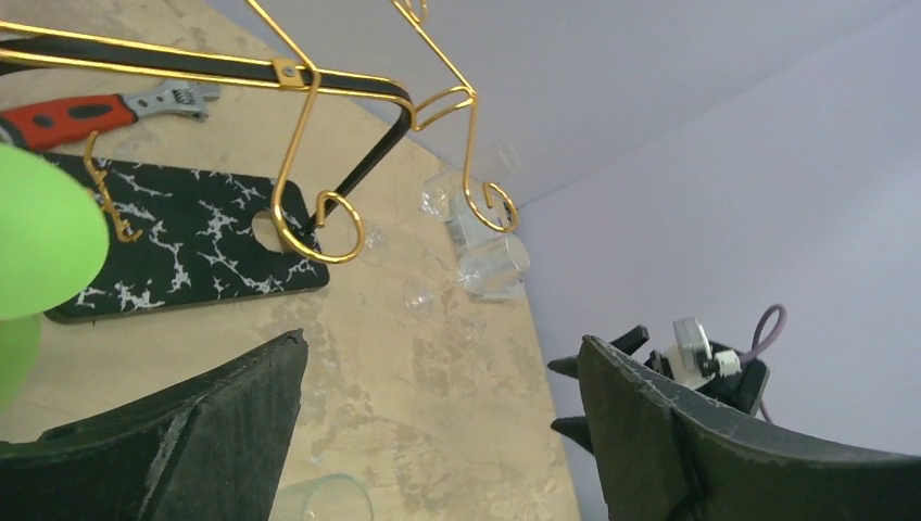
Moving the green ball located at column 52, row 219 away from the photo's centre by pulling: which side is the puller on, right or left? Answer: Left.
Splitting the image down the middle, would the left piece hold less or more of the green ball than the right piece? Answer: More.
